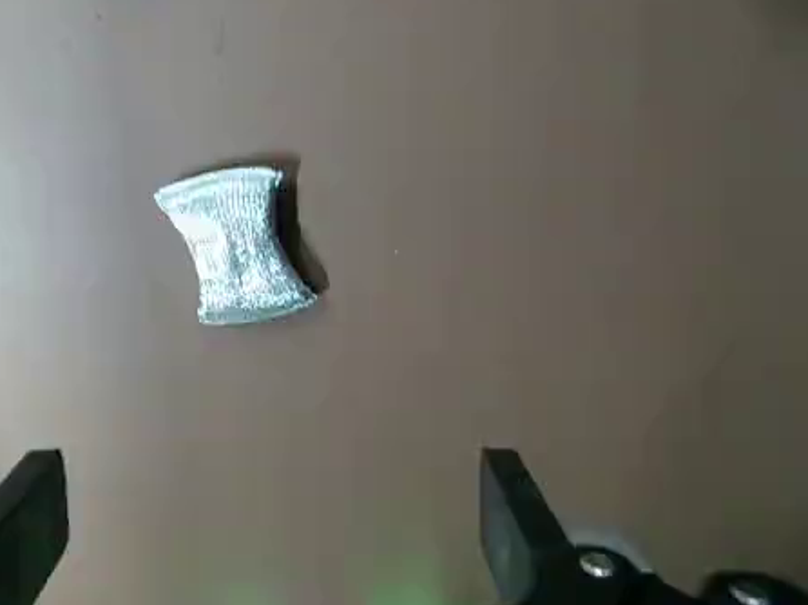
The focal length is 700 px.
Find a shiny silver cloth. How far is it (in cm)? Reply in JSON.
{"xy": [220, 211], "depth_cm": 50.3}
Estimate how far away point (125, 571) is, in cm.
63.0
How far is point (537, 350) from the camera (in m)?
0.548
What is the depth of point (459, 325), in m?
0.544
